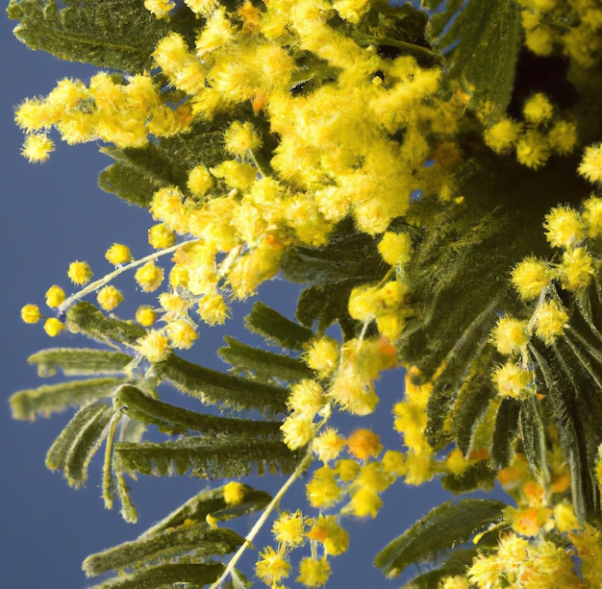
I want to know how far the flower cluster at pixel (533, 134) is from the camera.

Looks like 18.7 centimetres.

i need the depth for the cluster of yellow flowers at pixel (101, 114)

19.0 centimetres from the camera.

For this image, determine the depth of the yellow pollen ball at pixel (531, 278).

Somewhere near 18.1 centimetres.

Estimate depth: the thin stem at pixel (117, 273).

Around 20.1 centimetres.

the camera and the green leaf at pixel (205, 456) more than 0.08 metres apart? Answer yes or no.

Yes

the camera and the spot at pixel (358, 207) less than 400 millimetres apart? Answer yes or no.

Yes

